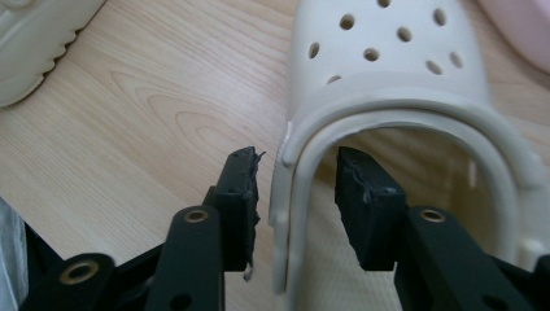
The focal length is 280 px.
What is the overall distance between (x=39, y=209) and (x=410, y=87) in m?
0.257

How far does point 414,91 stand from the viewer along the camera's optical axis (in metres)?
0.081

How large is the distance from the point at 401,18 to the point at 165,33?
0.187 meters

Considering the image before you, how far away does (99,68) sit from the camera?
9.29 inches

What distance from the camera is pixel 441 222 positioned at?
68mm

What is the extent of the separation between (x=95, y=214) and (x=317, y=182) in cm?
15.8

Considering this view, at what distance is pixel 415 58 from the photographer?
0.121 metres

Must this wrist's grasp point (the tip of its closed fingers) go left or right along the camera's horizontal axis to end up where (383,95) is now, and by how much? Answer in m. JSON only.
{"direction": "right", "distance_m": 0.023}

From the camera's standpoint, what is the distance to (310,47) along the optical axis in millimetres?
135

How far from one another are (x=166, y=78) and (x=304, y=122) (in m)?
0.170

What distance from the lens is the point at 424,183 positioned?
0.166 m

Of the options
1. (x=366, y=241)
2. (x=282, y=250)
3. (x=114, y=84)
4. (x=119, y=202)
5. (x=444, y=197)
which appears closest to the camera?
(x=366, y=241)

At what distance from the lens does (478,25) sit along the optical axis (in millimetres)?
187

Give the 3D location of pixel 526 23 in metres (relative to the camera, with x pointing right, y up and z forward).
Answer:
(0.151, 0.079, 0.169)

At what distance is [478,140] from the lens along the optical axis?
0.083 m

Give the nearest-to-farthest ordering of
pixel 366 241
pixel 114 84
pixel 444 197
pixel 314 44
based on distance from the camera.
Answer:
pixel 366 241 < pixel 314 44 < pixel 444 197 < pixel 114 84

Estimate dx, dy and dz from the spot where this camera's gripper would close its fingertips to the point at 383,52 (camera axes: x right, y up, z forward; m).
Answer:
(0.039, 0.051, 0.010)

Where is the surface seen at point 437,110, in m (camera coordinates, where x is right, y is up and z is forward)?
(0.047, 0.013, 0.081)

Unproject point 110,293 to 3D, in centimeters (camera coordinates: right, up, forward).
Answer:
(-3.3, -2.8, 5.6)

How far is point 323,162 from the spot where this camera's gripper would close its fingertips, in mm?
72

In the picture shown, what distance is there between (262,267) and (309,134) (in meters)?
0.113

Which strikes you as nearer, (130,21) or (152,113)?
(152,113)

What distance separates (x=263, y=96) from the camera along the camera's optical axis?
201mm

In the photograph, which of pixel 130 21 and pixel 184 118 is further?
pixel 130 21

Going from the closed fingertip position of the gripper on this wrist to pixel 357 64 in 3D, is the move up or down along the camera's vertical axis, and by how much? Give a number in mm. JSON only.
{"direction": "up", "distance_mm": 46}

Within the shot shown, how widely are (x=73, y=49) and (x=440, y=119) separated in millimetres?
292

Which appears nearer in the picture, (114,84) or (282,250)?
(282,250)
